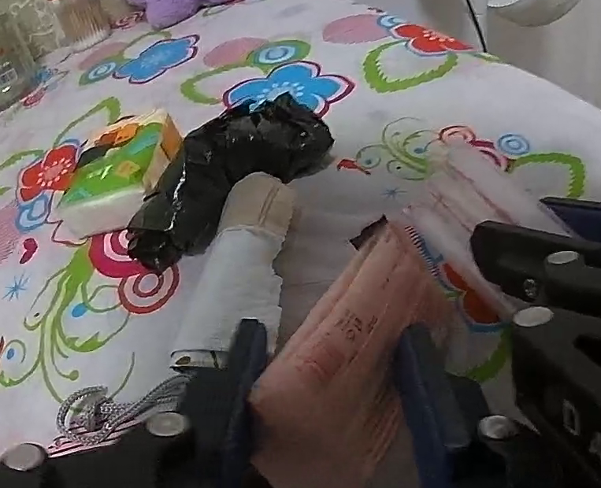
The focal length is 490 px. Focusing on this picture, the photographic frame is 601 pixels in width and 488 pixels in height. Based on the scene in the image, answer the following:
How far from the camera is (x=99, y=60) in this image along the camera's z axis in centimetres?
43.4

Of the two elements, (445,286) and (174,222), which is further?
(174,222)

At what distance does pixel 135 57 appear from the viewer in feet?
1.34

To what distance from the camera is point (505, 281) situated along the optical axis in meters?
0.12

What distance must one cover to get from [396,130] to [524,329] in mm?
173

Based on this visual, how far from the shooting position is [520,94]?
0.759 ft

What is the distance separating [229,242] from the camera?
17.8 cm

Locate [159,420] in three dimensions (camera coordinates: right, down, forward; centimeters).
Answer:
(-2.5, 3.2, 8.1)

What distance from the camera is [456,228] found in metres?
0.15

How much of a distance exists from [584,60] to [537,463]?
1231 millimetres

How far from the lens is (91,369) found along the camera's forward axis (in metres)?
0.17

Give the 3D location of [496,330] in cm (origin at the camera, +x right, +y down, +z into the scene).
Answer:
(6.3, 2.9, 14.6)

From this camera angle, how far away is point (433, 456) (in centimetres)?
7.5

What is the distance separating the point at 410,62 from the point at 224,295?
0.20m

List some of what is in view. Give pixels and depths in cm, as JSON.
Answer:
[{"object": "pink soft pack", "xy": [363, 353], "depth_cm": 11.1}]

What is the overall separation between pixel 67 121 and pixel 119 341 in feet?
0.80

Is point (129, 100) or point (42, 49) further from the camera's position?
point (42, 49)

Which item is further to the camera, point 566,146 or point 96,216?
point 96,216
